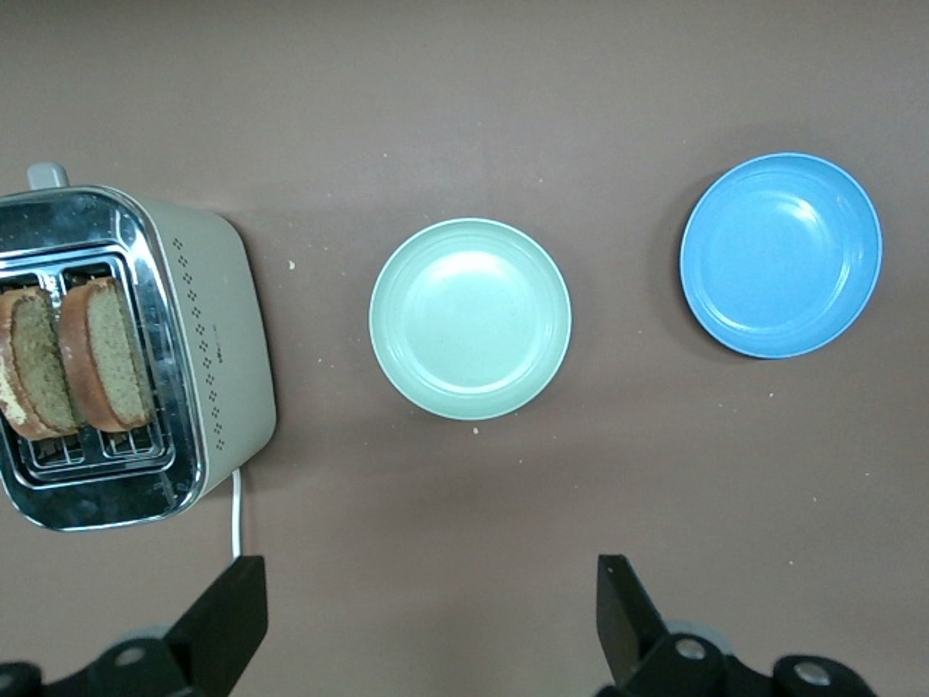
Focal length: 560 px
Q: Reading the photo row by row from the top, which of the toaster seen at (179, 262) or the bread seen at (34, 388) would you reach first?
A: the toaster
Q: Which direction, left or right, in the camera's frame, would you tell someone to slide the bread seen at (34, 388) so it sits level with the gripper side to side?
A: right
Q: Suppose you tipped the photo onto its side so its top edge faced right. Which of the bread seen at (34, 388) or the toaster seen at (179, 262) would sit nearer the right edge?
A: the toaster
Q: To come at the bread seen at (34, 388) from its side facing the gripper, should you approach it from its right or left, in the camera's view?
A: right
